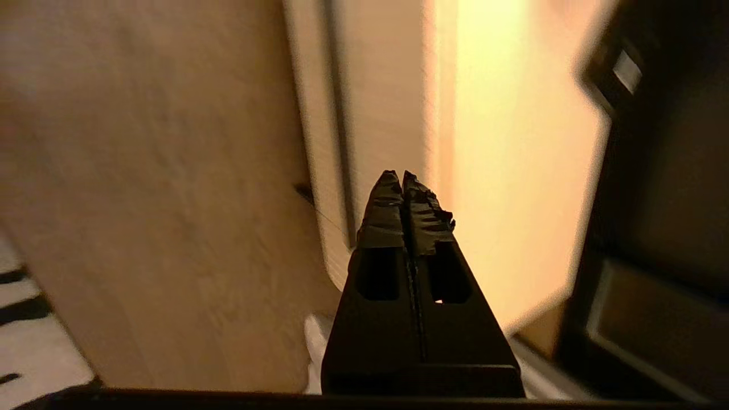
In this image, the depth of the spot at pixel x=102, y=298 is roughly 63.2 centimetres.
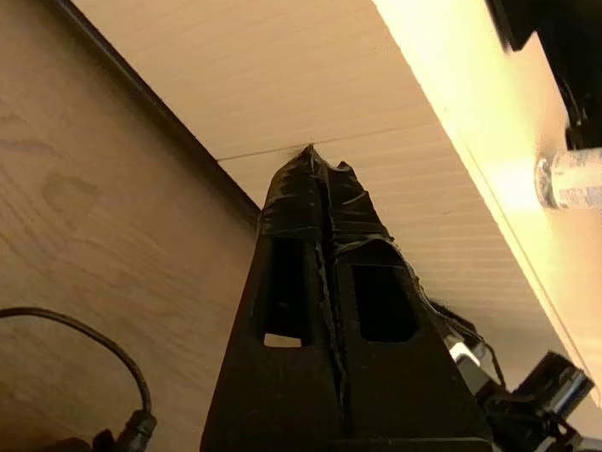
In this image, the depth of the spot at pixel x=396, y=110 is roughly 53.0 centimetres.
